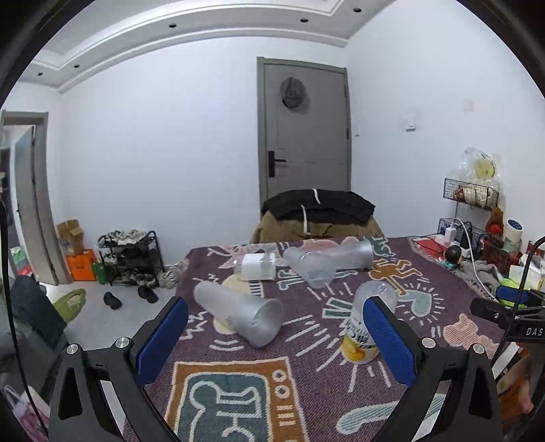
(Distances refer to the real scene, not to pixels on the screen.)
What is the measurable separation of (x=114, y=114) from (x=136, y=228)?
3.985 ft

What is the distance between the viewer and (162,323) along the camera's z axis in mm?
80

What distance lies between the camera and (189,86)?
1415mm

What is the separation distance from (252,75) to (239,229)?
1.467 metres

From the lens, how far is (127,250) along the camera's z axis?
1648 millimetres

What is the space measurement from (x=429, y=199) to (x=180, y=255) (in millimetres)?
2119

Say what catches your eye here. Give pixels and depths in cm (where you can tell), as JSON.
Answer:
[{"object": "frosted cup", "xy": [238, 311], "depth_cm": 31.9}, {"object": "standing labelled cup", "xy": [360, 326]}]

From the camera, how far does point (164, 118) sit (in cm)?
148.1

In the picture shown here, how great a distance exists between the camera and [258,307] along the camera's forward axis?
306 mm

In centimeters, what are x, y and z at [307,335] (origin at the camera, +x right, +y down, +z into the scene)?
(6.1, 18.1, 34.7)

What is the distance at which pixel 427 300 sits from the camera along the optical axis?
39.2cm

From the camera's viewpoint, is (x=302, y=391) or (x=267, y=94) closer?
(x=302, y=391)

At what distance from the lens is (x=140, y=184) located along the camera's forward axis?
1.637 m

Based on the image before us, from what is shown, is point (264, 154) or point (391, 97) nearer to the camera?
point (391, 97)

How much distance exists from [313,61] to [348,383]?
2305 mm

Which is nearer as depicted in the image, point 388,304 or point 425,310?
point 388,304

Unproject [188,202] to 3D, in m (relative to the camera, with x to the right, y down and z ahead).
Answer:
(-0.784, -0.310, 1.782)

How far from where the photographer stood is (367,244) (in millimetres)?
535
